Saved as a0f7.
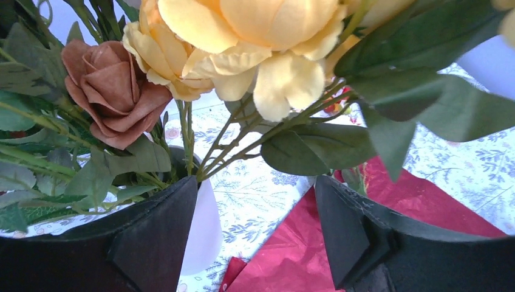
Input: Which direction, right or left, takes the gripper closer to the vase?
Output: left
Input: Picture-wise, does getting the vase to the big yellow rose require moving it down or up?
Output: up
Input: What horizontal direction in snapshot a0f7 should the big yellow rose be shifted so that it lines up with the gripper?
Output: right
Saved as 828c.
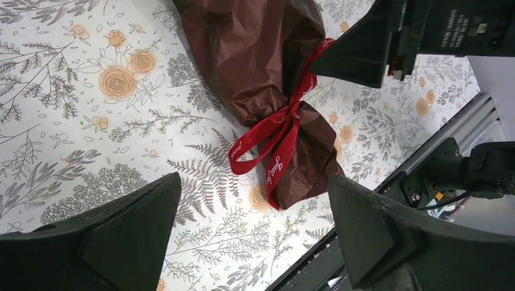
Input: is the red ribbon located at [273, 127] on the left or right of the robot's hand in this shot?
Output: right
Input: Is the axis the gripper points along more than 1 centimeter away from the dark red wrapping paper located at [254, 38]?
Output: yes
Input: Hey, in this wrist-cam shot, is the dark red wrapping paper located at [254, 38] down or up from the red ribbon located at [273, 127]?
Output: up
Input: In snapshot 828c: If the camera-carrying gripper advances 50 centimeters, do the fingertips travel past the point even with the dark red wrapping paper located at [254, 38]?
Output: yes
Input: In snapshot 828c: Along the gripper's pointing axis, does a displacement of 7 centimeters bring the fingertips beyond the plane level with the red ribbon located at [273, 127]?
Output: no
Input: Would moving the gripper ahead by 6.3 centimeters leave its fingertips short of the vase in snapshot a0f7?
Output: no
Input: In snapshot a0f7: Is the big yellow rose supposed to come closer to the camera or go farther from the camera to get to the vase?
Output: farther
